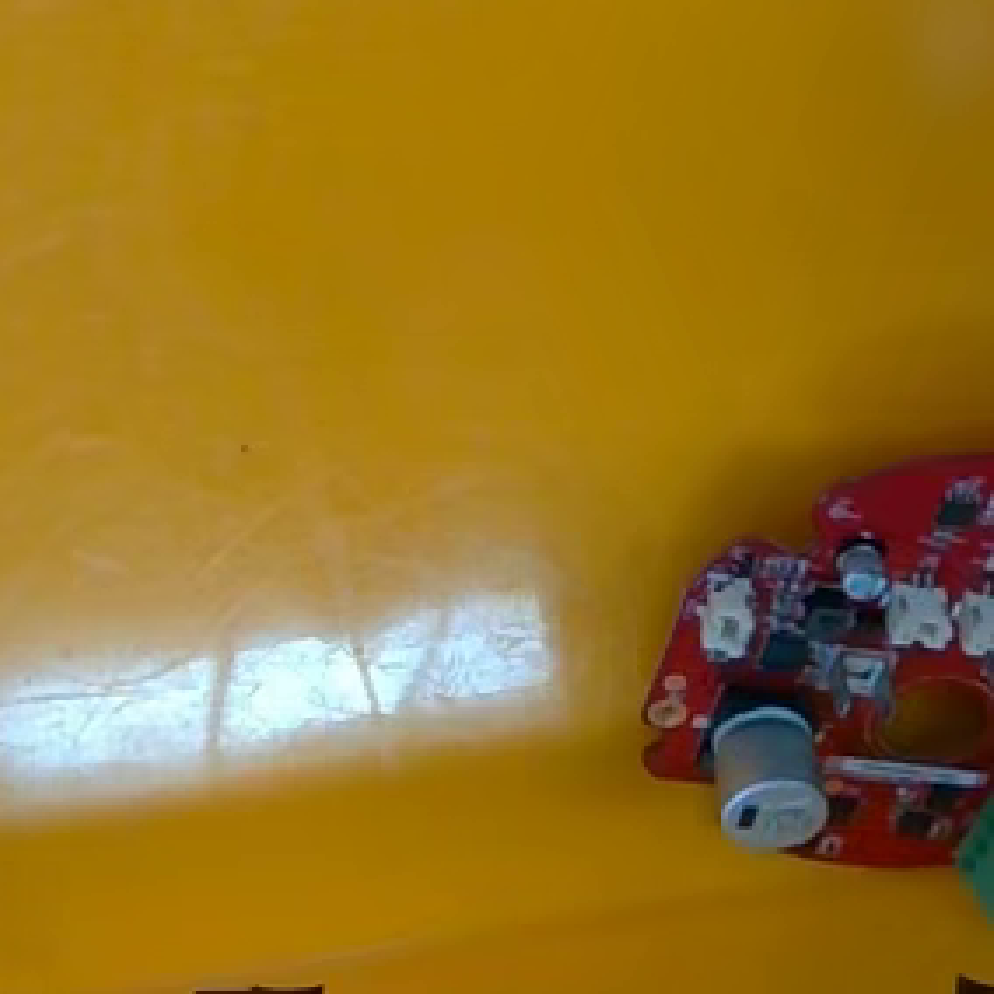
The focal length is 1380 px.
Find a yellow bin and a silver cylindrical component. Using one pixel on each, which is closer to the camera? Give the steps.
Yellow bin: at (386, 12), depth ≈ 16.8 cm
Silver cylindrical component: at (764, 775), depth ≈ 19.8 cm
Comparison: 16.8 < 19.8
Closer: yellow bin
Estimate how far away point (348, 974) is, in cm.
23.2
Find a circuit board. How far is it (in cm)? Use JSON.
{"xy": [929, 642], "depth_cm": 19.6}
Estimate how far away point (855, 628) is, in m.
0.20
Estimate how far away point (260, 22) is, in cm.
16.7
